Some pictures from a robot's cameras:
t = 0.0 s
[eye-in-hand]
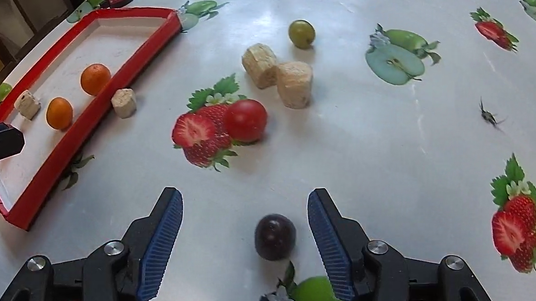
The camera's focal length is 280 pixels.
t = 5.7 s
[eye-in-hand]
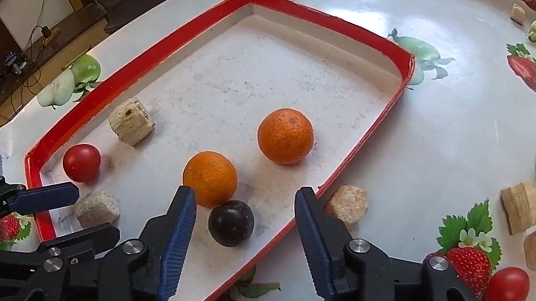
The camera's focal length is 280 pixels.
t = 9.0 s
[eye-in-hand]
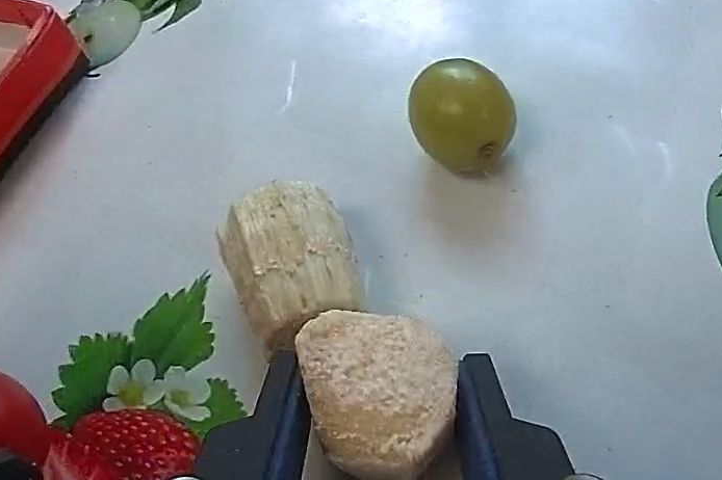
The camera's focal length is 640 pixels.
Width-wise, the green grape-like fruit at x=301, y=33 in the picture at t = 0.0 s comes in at 2.7 cm.
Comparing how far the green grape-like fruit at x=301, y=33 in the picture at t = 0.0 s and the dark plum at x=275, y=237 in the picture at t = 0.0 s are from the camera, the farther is the green grape-like fruit.
